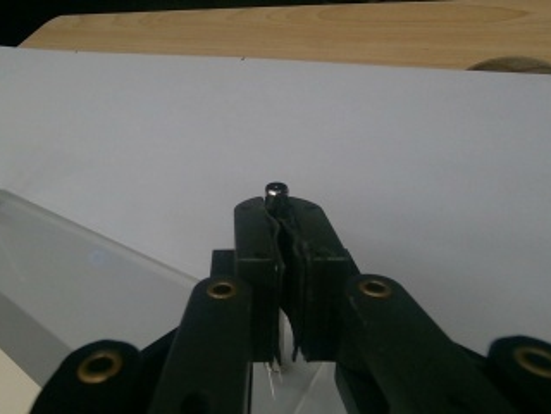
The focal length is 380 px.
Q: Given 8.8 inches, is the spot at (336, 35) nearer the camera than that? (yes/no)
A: no
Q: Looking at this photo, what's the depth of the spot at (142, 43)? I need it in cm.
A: 35.6 centimetres
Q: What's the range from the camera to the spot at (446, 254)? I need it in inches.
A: 5.6 inches
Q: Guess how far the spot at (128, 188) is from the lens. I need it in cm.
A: 20.8 centimetres
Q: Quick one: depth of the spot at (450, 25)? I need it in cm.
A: 25.1 centimetres
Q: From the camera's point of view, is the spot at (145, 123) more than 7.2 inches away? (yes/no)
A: yes
